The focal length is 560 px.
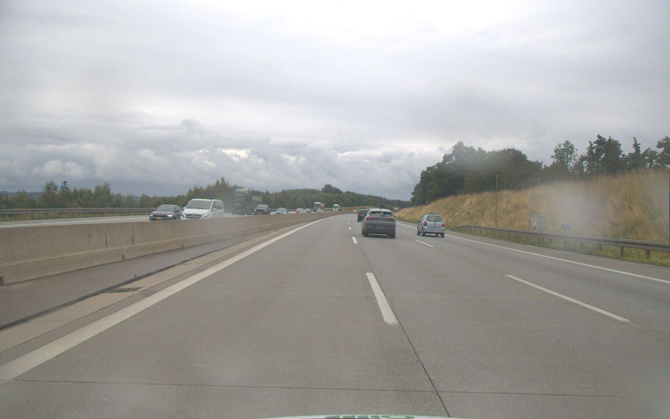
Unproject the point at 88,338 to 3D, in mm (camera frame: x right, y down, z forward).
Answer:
(-2856, 1432, 6393)

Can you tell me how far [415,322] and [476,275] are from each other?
6.50m

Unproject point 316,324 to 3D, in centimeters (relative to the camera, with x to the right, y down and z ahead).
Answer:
(-32, 149, 747)

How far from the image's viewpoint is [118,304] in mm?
8484

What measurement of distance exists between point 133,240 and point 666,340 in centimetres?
1315

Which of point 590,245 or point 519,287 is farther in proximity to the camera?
point 590,245

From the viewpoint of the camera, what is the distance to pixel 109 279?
37.1 ft

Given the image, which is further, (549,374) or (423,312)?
(423,312)

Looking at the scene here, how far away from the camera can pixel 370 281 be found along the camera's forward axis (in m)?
12.0

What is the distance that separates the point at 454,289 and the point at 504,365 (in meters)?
5.51

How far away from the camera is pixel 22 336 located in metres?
6.53

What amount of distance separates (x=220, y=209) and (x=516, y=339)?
33279mm

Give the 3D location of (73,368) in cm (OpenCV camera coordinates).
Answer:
(-246, 143, 519)

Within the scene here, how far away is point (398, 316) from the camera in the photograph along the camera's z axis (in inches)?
324

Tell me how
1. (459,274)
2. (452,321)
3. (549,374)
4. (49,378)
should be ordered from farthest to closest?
(459,274) → (452,321) → (549,374) → (49,378)

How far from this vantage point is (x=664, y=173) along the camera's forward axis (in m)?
33.7

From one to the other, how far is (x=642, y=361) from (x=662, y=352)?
73 centimetres

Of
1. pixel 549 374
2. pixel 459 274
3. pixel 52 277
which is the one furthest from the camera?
pixel 459 274

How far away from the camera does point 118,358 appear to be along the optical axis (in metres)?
5.63

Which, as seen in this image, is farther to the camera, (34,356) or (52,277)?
(52,277)

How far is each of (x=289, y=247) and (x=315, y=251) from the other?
205 cm

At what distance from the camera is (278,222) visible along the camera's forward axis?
41986 mm

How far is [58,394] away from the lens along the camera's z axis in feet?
14.8
